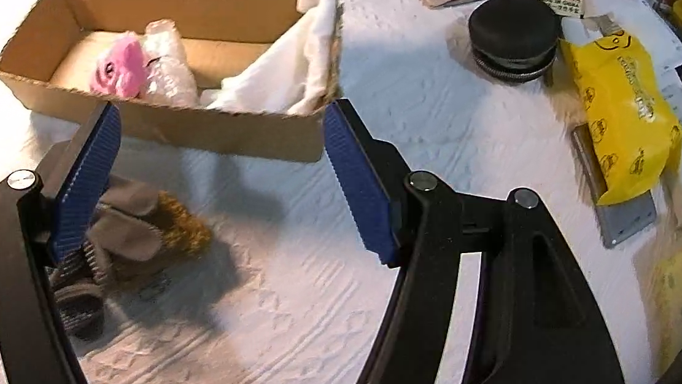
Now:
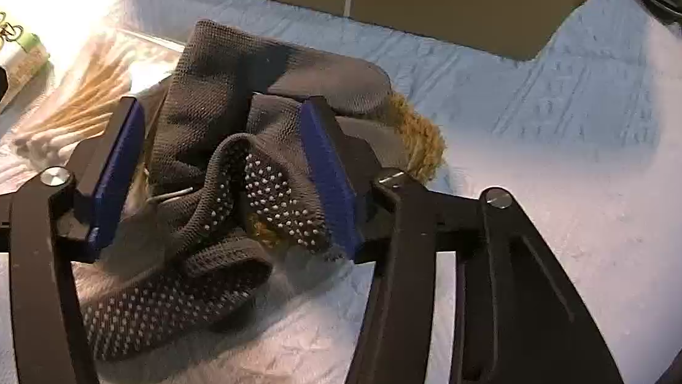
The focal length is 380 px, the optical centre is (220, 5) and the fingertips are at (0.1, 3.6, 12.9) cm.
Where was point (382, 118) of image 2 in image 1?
[156, 220]
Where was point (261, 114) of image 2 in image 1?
[96, 214]
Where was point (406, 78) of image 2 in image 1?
[204, 185]
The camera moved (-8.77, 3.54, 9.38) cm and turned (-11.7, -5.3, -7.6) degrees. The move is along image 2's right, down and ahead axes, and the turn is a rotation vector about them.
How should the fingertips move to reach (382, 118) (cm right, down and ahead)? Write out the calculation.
In image 1: (156, 220)
Lens distortion: too large to triangulate
Depth by eye ≈ 11.4 cm
Right of the camera ≈ 5.4 cm
Down from the camera ≈ 3.8 cm
Offset = (right, down, depth) − fingertips = (5.4, 3.8, 11.4) − (0.1, 3.6, 12.9) = (5.3, 0.2, -1.5) cm
Between the fingers? no
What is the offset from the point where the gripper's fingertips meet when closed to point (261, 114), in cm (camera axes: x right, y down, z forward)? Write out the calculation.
In image 1: (96, 214)
Lens distortion: too large to triangulate
Depth by eye ≈ 12.9 cm
Right of the camera = (x − centre x) × depth / focal length = (261 − 220) × 12.9 / 380 = 1.4 cm
Down from the camera = (y − centre y) × depth / focal length = (114 − 5) × 12.9 / 380 = 3.7 cm
Offset = (right, down, depth) − fingertips = (1.4, 3.7, 12.9) − (0.1, 3.6, 12.9) = (1.3, 0.1, 0.0) cm
Between the fingers? yes
